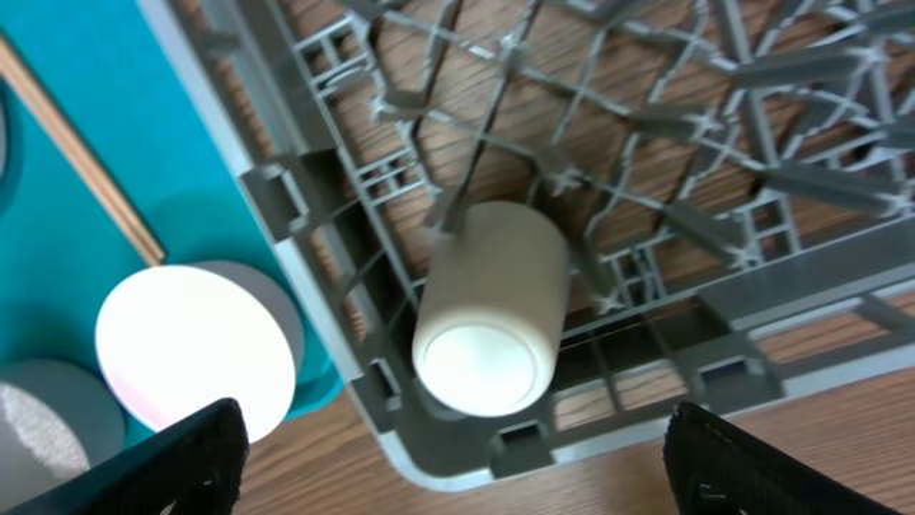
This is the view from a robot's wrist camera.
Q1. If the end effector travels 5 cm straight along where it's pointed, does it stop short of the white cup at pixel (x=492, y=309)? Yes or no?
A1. yes

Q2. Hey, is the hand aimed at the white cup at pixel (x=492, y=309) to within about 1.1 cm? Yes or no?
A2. no

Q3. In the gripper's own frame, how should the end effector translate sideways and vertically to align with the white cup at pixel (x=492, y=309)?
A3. right: 1.4 cm, then down: 2.0 cm

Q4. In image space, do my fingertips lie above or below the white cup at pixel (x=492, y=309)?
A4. below

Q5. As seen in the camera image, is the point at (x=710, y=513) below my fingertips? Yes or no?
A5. yes

